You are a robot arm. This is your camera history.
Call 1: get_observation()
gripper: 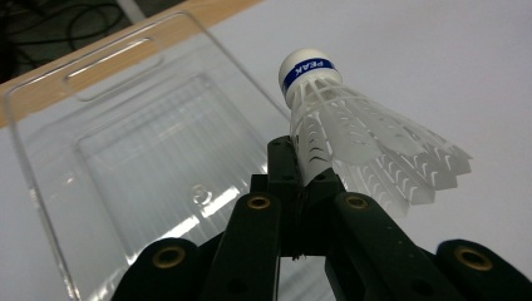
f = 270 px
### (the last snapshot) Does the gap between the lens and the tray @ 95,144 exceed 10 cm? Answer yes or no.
Yes.

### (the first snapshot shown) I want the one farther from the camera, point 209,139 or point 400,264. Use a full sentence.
Ranking point 209,139 and point 400,264 by depth, the farther comes out as point 209,139.

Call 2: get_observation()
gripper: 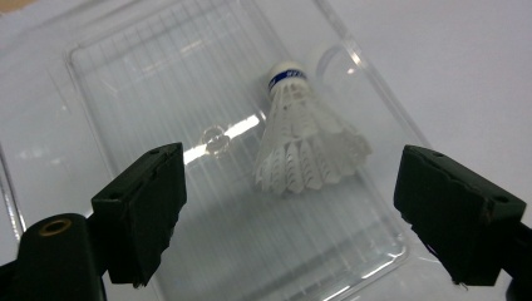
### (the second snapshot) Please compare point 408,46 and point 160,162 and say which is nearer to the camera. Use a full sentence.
When point 408,46 and point 160,162 are compared by distance to the camera, the closer is point 160,162.

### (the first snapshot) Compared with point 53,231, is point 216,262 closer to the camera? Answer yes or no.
Yes.

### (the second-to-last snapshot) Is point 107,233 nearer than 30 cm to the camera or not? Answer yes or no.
Yes.

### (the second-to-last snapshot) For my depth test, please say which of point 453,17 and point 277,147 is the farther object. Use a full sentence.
Of the two, point 453,17 and point 277,147, the farther is point 453,17.

